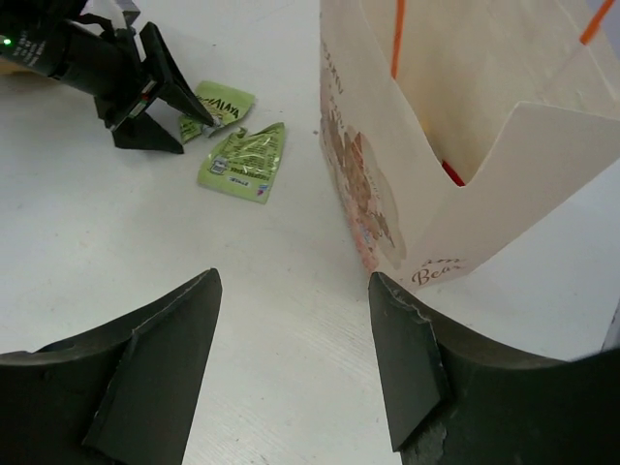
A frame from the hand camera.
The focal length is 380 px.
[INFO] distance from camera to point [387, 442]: 36.2 centimetres.
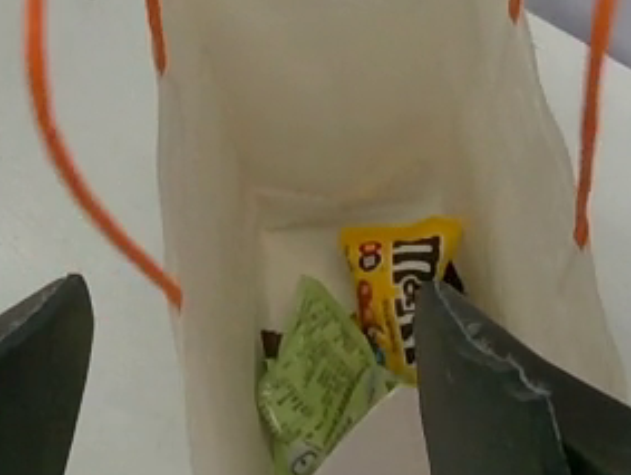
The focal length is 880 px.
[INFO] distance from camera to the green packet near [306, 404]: 42.7 centimetres.
